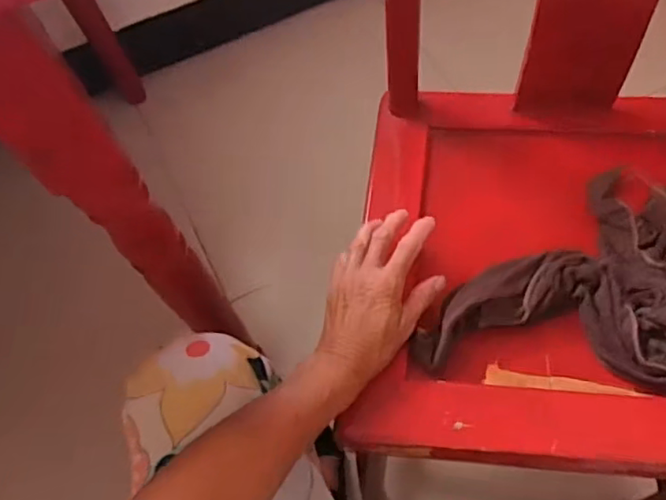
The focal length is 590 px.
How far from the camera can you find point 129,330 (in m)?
1.940

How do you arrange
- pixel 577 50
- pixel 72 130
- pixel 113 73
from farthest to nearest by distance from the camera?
pixel 113 73, pixel 577 50, pixel 72 130

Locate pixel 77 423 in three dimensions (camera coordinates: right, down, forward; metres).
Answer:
(-0.568, 0.389, 1.370)

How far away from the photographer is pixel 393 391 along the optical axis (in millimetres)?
513

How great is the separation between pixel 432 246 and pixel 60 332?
1424mm

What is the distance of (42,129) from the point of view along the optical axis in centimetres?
42.7

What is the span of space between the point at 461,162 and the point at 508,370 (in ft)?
0.791

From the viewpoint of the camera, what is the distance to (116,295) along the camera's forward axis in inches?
75.49

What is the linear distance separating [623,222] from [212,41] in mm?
1068

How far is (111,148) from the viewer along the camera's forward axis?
1.562 ft

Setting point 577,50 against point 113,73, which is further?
point 113,73

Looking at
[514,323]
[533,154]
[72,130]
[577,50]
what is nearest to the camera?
[72,130]

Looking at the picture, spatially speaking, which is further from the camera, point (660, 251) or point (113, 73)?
point (113, 73)

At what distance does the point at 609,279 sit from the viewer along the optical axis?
0.525 meters

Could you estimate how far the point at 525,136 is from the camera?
26.11 inches

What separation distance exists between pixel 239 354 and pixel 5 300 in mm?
1269

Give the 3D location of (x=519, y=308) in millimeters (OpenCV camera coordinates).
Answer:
(167, 53, 523)

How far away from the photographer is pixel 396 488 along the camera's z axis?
34.32 inches

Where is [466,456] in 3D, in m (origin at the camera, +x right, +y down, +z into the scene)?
(0.111, 0.170, 0.482)

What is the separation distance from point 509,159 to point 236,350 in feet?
1.175

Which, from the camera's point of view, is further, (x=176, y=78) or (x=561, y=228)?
(x=176, y=78)

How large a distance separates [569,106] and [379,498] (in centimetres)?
60.5

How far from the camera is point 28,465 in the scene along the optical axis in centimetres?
121.5
